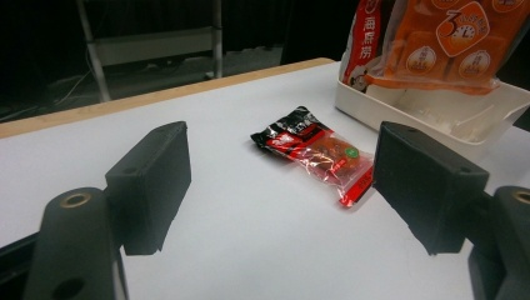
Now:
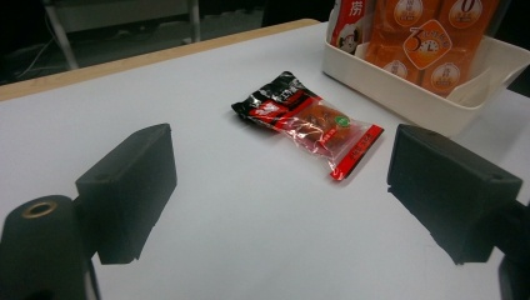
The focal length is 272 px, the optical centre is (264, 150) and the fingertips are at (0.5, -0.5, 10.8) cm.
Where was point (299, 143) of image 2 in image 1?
[311, 171]
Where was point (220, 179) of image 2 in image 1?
[237, 201]
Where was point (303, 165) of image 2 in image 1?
[314, 192]
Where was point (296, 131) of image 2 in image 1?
[309, 161]
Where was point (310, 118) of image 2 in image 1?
[322, 149]
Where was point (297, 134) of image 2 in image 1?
[309, 163]
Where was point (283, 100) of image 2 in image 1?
[297, 132]
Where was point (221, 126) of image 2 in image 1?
[240, 154]
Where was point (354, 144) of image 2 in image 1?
[362, 174]
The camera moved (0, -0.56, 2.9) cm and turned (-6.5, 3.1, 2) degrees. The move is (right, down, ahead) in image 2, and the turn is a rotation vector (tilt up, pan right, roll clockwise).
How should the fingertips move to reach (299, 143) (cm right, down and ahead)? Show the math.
Same point in image 1: (311, 171)
Lens distortion: small
Without the rotation = (311, 171) rotated by (6.5, -3.1, -2) degrees = (296, 139)
Parallax in y = 139 − 143 = -4 px, too small to triangulate
Estimated depth ≈ 30.1 cm
Right of the camera = (x − centre x) × depth ÷ focal length = (299 − 264) × 30.1 ÷ 272 = 3.9 cm
Down from the camera = (y − centre y) × depth ÷ focal length = (143 − 150) × 30.1 ÷ 272 = -0.8 cm
From the fingertips = (right, down, depth) − fingertips = (3.9, -0.8, 30.1) − (0.5, -0.5, 10.8) = (3.4, -0.3, 19.3) cm
If I closed now, would that point be between the fingertips? no
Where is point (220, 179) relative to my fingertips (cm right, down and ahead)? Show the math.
Same point in image 1: (237, 201)
Lens distortion: small
Without the rotation = (237, 201) rotated by (6.5, -3.1, -2) degrees = (224, 171)
Parallax in y = 171 − 179 = -8 px, too small to triangulate
Estimated depth ≈ 26.0 cm
Right of the camera = (x − centre x) × depth ÷ focal length = (220 − 264) × 26.0 ÷ 272 = -4.2 cm
Down from the camera = (y − centre y) × depth ÷ focal length = (179 − 150) × 26.0 ÷ 272 = 2.8 cm
From the fingertips = (right, down, depth) − fingertips = (-4.2, 2.8, 26.0) − (0.5, -0.5, 10.8) = (-4.7, 3.3, 15.2) cm
If I closed now, would that point be between the fingertips? no
